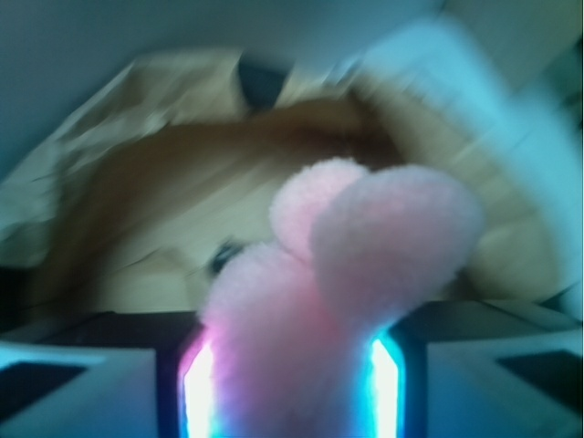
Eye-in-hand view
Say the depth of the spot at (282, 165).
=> The depth at the spot at (282, 165) is 18.1 cm.
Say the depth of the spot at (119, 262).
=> The depth at the spot at (119, 262) is 17.6 cm.
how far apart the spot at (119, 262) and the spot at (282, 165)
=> The segment joining the spot at (119, 262) and the spot at (282, 165) has a length of 11.3 cm.
